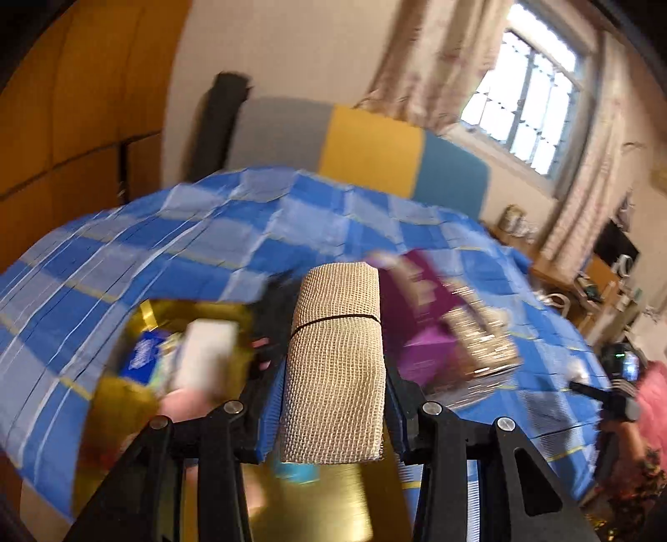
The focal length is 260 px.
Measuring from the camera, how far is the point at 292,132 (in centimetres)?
84.0

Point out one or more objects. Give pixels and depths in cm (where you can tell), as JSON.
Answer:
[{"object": "beige mesh bandage roll", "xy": [335, 362]}, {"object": "gold box", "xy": [325, 500], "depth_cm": 17.7}]

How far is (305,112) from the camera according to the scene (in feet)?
2.69

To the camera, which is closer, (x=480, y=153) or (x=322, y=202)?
(x=322, y=202)

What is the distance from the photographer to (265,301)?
0.27 meters

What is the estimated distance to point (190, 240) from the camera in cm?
45.9

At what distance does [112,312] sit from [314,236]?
1.501 ft

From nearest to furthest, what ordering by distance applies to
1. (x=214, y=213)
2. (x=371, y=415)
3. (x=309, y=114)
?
(x=371, y=415)
(x=214, y=213)
(x=309, y=114)

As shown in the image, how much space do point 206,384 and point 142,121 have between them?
1.27 m

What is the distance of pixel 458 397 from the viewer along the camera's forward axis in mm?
230

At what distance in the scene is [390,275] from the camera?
0.824 ft

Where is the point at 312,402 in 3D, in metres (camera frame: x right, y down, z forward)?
(-0.007, 0.043, 0.092)

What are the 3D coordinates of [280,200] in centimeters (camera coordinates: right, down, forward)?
(-13.1, -23.2, 62.1)

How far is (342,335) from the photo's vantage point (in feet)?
0.35

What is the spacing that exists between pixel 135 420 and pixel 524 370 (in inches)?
24.59

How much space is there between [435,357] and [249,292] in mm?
281

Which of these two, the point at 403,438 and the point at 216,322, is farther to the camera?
the point at 216,322

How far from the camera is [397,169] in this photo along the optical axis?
0.90 meters
